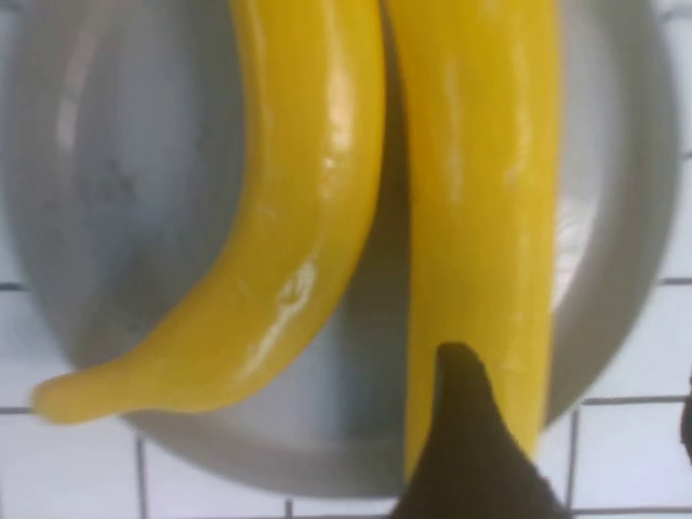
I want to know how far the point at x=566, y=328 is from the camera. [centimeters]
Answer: 21.2 cm
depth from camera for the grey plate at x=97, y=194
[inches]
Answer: 7.9 in
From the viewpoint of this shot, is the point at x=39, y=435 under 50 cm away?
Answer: Yes
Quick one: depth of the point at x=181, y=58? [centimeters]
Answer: 19.3 cm
